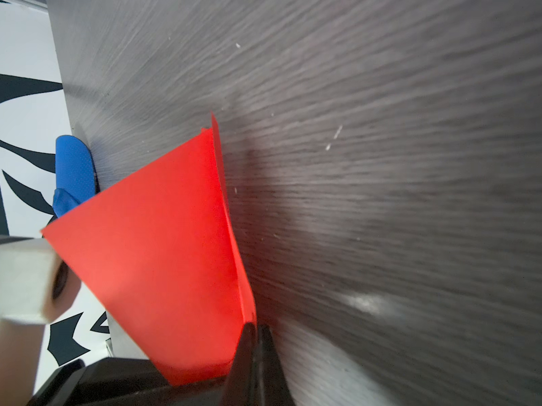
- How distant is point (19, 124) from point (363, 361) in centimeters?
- 67.8 centimeters
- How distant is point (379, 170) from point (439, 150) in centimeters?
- 1.5 centimeters
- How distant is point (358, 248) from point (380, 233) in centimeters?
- 0.9 centimeters
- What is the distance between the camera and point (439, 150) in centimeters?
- 6.0 centimeters
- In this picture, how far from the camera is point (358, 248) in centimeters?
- 7.9 centimeters
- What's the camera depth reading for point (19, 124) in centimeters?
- 44.0 centimeters
